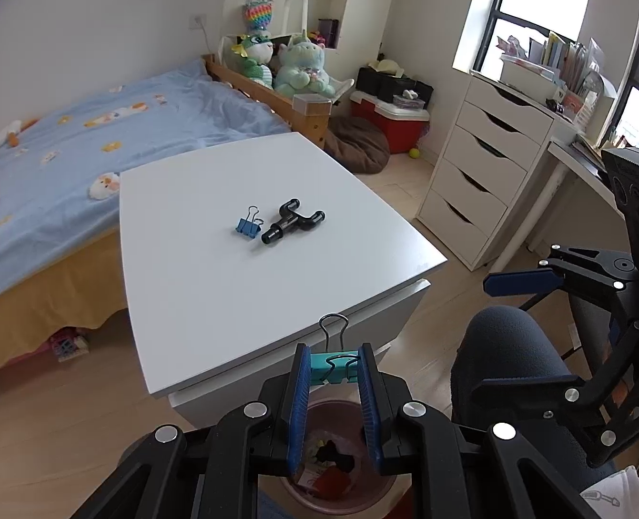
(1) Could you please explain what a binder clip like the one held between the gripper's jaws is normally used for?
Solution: It is normally used to hold sheets of paper together.
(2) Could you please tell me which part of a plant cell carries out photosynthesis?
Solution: The chloroplast
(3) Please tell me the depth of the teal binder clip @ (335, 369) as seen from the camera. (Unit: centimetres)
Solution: The camera is 12.4 cm from the teal binder clip @ (335, 369).
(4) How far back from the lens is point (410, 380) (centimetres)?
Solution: 71.5 cm, roughly.
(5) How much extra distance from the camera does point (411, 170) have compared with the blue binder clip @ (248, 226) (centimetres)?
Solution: 125.0 cm more distance.
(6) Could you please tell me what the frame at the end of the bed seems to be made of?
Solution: Light brown wood
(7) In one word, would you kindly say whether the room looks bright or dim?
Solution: Bright
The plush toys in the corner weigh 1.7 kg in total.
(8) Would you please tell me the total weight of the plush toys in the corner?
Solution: The plush toys weigh 1.7 kg in total.
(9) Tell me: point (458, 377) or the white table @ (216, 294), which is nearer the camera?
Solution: The white table @ (216, 294) is nearer.
